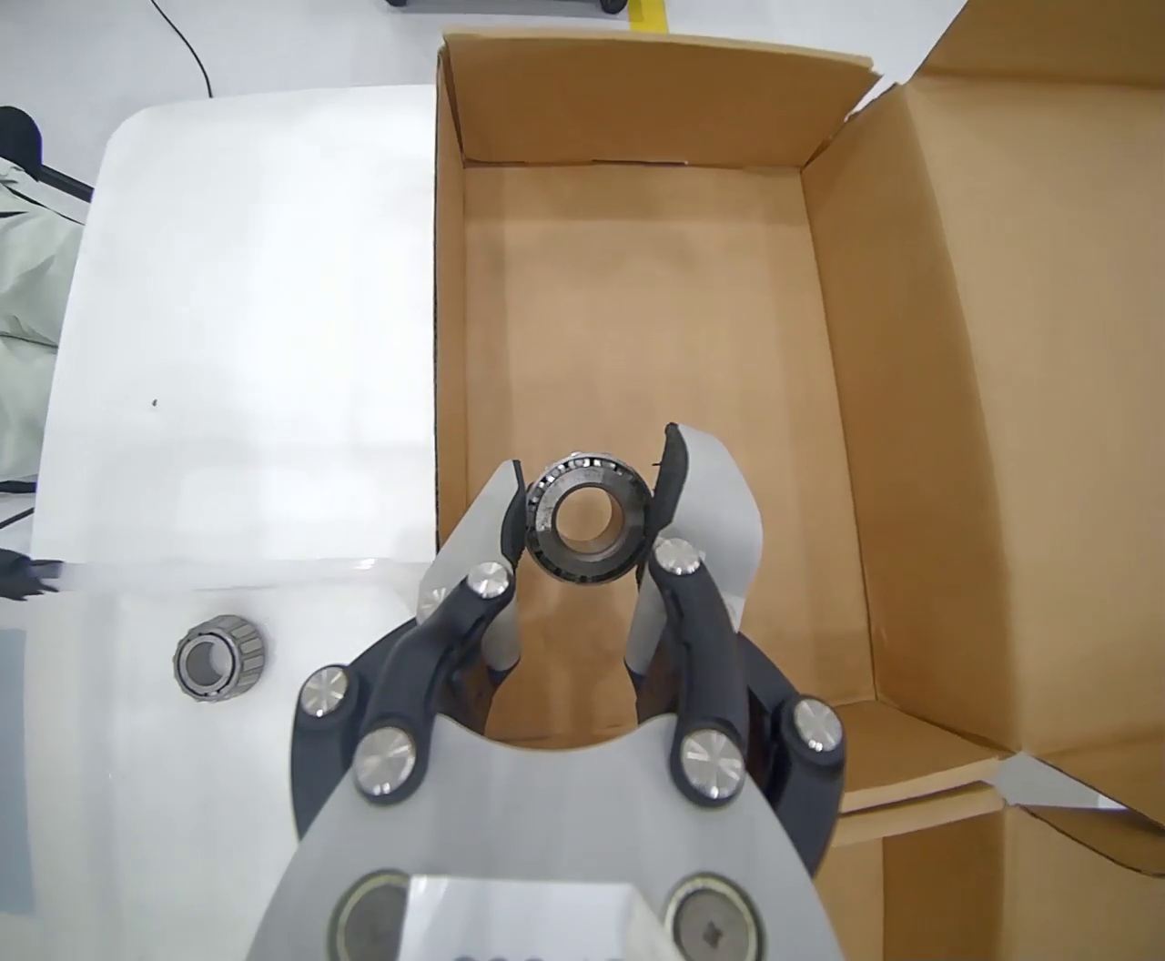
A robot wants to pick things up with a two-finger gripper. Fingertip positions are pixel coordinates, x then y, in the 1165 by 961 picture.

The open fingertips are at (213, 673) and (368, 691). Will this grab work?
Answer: No

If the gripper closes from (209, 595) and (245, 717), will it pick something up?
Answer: Yes

